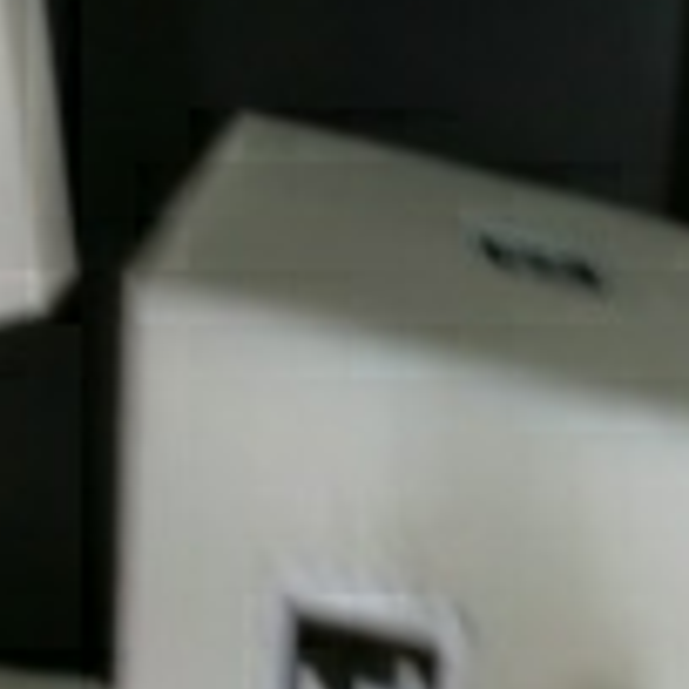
camera range gap the point at (509, 70) over the cabinet at pixel (543, 489) (inches): 5.0
the point at (449, 16) range from camera (inches): 10.1
the point at (70, 10) depth (from camera) (inches): 10.1
